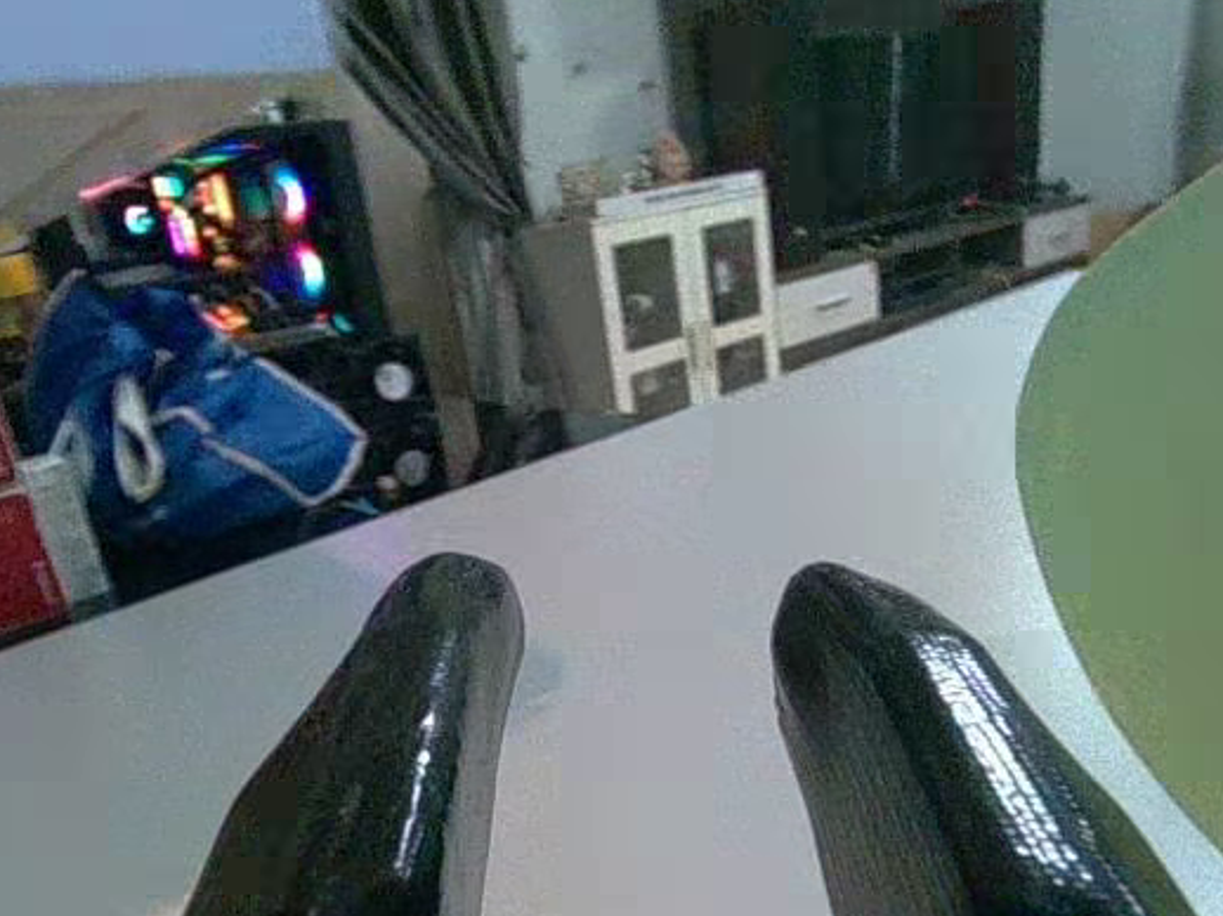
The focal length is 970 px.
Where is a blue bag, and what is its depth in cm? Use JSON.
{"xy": [192, 440], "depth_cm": 79.8}
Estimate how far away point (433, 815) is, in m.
0.06
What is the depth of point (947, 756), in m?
0.07
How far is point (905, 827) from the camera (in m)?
0.07
